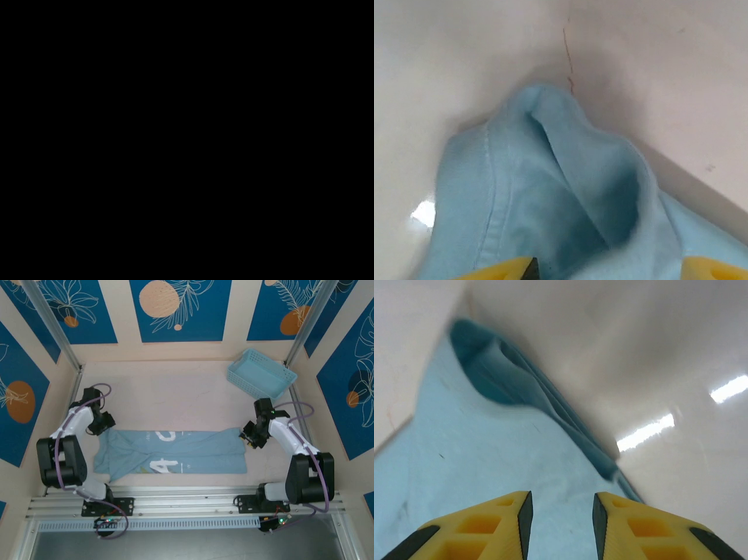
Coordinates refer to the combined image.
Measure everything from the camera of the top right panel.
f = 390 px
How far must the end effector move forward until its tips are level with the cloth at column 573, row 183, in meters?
Approx. 0.047m.
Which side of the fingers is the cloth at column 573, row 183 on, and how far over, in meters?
0.012m left, roughly.
